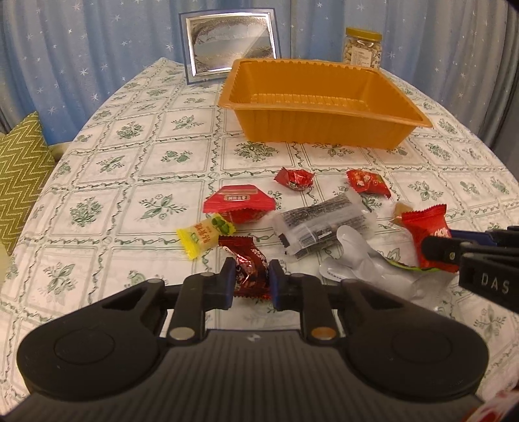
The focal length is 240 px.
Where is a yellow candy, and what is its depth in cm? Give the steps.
Position in the image: (199, 238)
Edges: (199, 222), (214, 246)
Size in pixels = sqrt((214 - 199)^2 + (246 - 222)^2) = 28 px
Real size ≈ 2.4 cm
Depth = focal length * real size / size in pixels = 240 * 2.4 / 28 = 20.6 cm
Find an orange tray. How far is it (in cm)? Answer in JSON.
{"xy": [291, 109], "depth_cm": 23.8}
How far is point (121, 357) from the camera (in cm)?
4.5
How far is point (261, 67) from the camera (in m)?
0.38
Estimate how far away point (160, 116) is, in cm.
36.6
